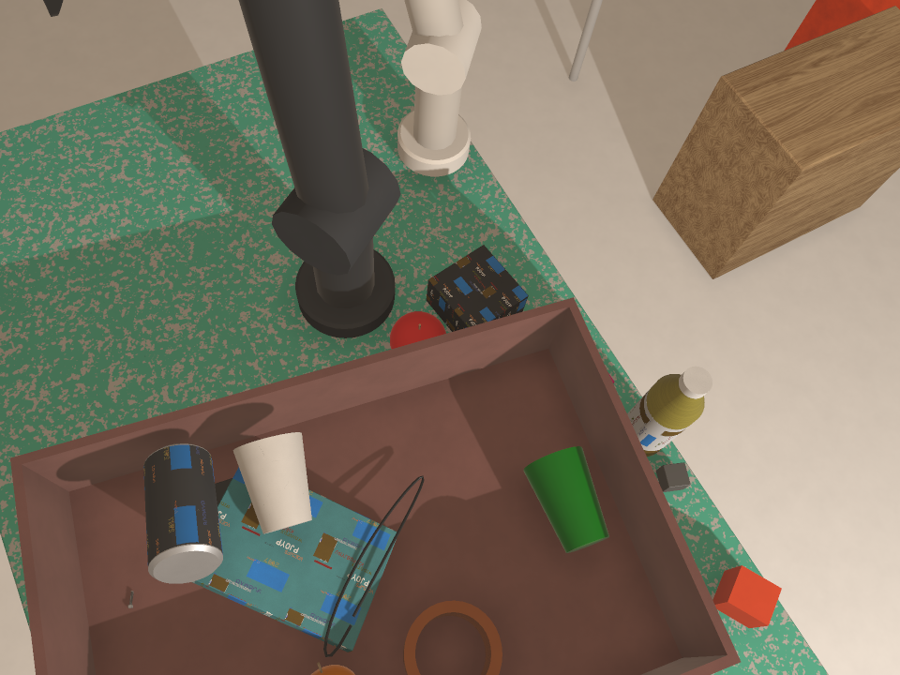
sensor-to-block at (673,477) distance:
856 millimetres
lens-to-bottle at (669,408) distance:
770 millimetres
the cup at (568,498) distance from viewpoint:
795 millimetres
